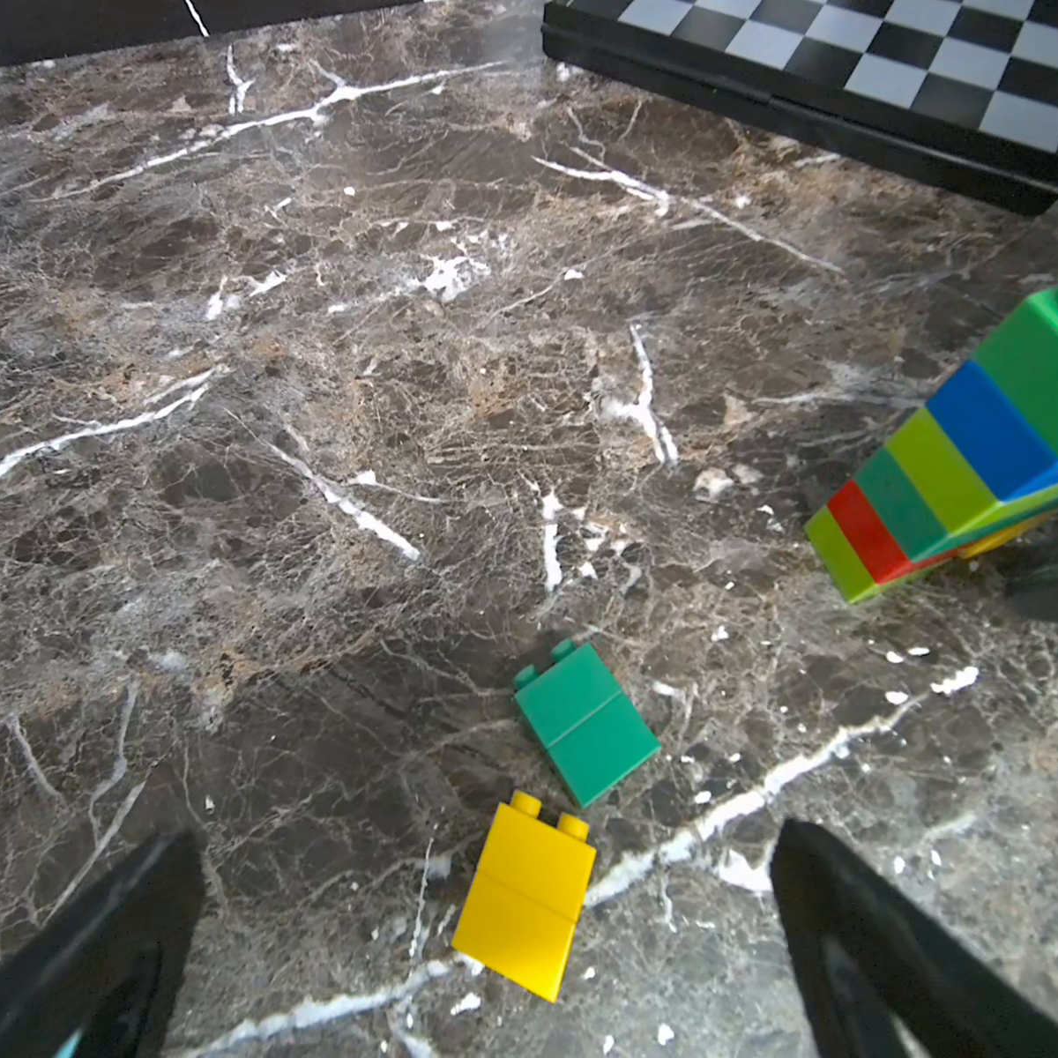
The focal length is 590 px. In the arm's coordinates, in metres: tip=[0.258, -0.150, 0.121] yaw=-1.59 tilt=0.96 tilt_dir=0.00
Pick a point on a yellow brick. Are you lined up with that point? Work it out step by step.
Yellow brick: at (521, 909)
Spot straight below the gripper: (486, 849)
Gap right in the picture ≈ 0.010 m
Gap up in the picture ≈ -0.015 m
Picture right, in the arm's axes = (cos(yaw), sin(yaw)) = (cos(-1.59), sin(-1.59)) = (-0.019, -1.000)
Picture up, in the arm's axes = (-sin(yaw), cos(yaw)) = (1.000, -0.019)
Move = gap right × picture right + gap up × picture up = 0.010 × (-0.019, -1.000) + (-0.015) × (1.000, -0.019) = (-0.015, -0.010) m
New position = tip + move = (0.258, -0.150) + (-0.015, -0.010) = (0.243, -0.160) m
Distance to move = √((-0.015)² + (-0.010)²) = 0.018 m
Lined up (within 0.02 m)? 0.018 < 0.02, so yes
